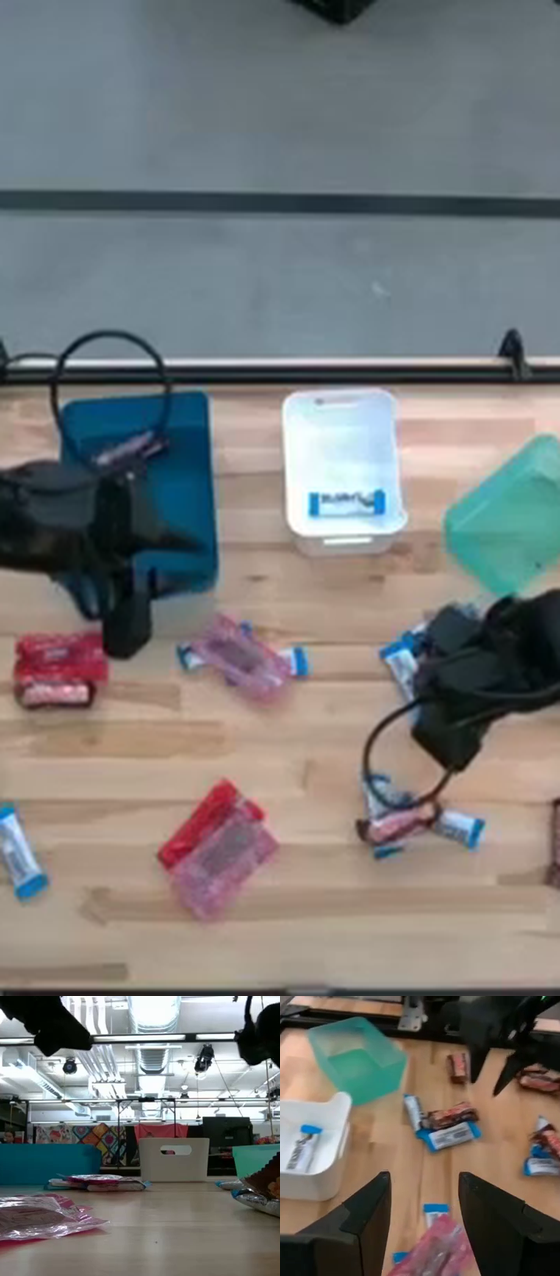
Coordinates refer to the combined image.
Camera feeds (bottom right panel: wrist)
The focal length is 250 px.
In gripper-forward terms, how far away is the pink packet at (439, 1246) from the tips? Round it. 0.14 meters
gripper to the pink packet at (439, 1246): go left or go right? Right
